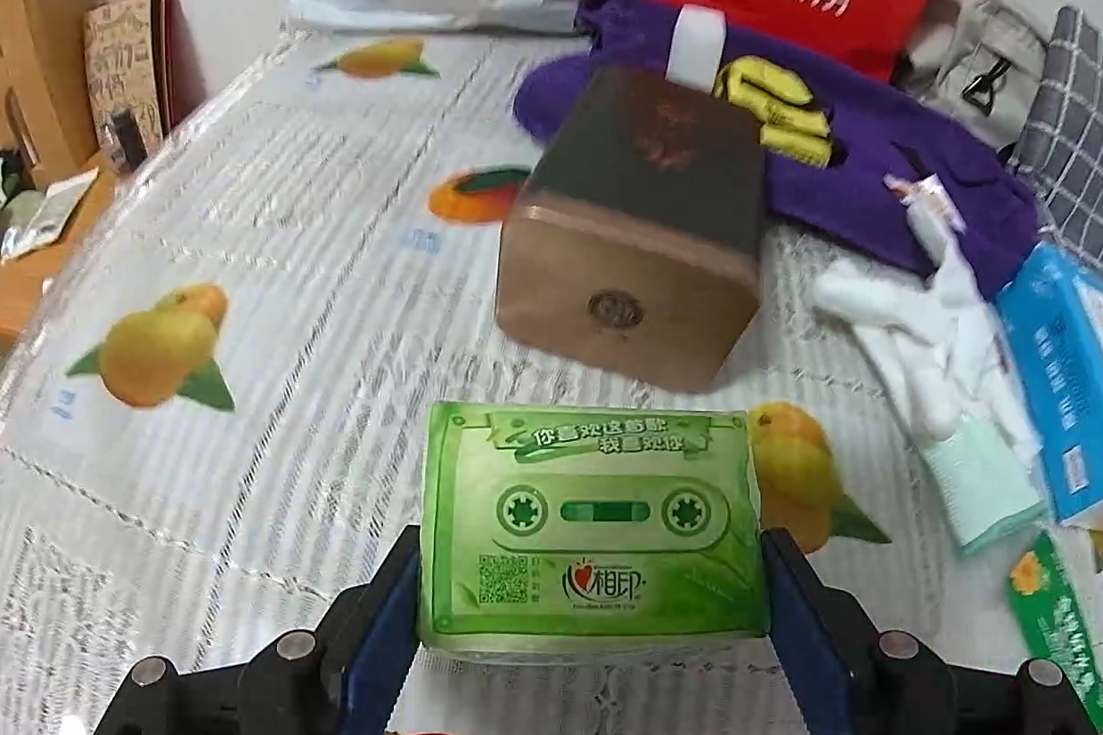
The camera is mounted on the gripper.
- Relative to the green tissue pack, does the yellow pouch belong to the background or the foreground of the shot?
- the background
- Which side of the yellow pouch, right or left in the camera view, faces away from the green tissue pack?
- right
- A tight bounding box around the yellow pouch must grow to also include the green tissue pack. Which side edge has to be pushed outward, the left or right one?
- left
